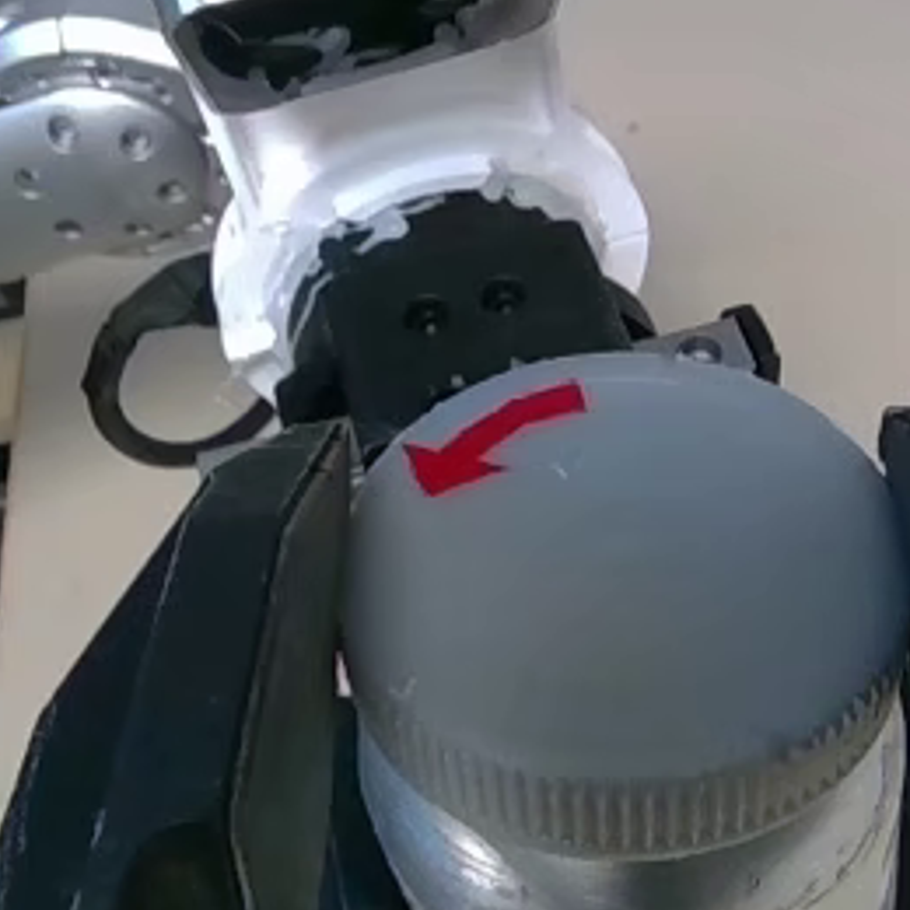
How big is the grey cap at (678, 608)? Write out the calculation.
Real size: about 4.6 cm
Endpoints: (348, 589), (903, 621)
Apparent size = sqrt((903 - 348)^2 + (621 - 589)^2) = 556 px
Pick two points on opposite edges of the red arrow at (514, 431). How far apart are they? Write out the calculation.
Real size: about 1.7 cm
Endpoints: (418, 474), (584, 401)
Apparent size = sqrt((584 - 418)^2 + (474 - 401)^2) = 181 px
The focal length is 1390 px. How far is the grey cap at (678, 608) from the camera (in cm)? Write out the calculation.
Depth = focal length * real size / apparent size = 1390 * 4.6 / 556 = 11.5 cm
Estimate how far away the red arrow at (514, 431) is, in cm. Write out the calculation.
Depth = focal length * real size / apparent size = 1390 * 1.7 / 181 = 13.1 cm
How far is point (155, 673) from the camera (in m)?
0.087
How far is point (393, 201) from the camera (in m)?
0.199
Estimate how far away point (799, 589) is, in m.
0.112
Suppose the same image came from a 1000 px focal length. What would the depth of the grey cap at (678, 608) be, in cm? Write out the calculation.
Depth = focal length * real size / apparent size = 1000 * 4.6 / 556 = 8.3 cm
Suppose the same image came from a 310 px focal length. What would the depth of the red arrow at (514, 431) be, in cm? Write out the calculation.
Depth = focal length * real size / apparent size = 310 * 1.7 / 181 = 2.9 cm
